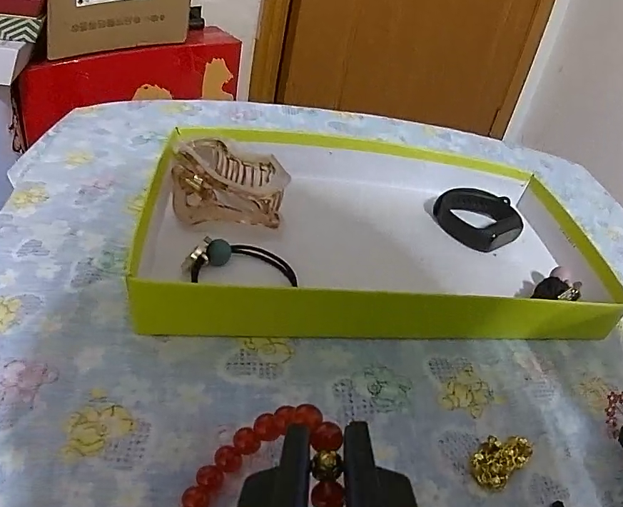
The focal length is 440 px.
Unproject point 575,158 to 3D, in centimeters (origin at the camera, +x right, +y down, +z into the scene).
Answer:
(85.9, -34.6, 124.2)

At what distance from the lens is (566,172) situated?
17.79 inches

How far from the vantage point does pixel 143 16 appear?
2.032ft

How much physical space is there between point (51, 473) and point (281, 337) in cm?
11.5

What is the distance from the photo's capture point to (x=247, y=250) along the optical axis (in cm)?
22.9

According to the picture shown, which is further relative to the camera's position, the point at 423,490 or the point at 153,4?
the point at 153,4

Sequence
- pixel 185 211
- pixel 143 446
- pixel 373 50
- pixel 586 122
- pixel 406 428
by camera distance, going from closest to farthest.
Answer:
pixel 143 446 < pixel 406 428 < pixel 185 211 < pixel 373 50 < pixel 586 122

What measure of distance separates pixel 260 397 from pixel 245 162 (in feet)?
0.44

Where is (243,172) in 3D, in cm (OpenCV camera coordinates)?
(-3.7, -4.5, 23.6)

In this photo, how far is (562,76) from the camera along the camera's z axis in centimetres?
121.9

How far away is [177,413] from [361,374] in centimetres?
8.0

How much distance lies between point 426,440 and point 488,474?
0.101 feet

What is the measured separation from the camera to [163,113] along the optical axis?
0.37 metres

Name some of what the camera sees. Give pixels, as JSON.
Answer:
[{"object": "red bead bracelet", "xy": [246, 440]}, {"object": "black hair tie", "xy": [245, 263]}]

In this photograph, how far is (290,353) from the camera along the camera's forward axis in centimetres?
18.9

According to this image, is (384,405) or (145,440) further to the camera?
(384,405)

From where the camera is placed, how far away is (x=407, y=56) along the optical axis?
104.6 centimetres

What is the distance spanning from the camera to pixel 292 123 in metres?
0.39
